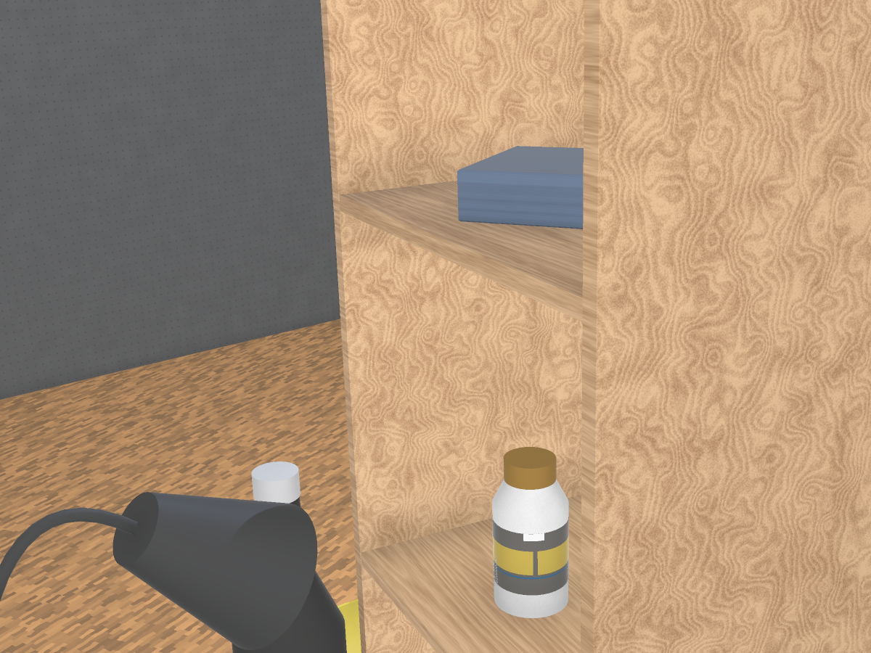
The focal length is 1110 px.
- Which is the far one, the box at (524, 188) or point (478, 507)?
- Point (478, 507).
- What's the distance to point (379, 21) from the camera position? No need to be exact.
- 635mm.
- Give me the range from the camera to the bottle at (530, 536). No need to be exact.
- 625mm.
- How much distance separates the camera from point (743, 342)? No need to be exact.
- 456mm.
